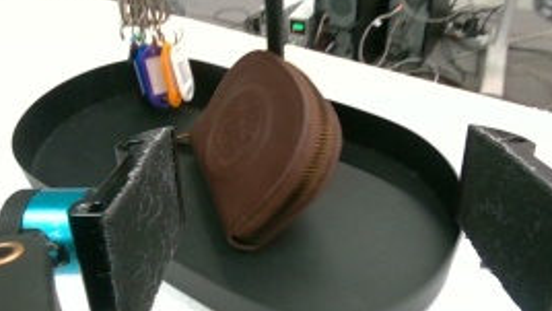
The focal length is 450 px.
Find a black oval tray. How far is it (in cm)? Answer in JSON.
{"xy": [347, 279], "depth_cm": 23.0}
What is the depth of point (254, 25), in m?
1.816
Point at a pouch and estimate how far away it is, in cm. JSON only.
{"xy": [266, 128], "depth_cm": 23.0}
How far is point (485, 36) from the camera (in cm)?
174.7
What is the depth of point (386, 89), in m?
0.389
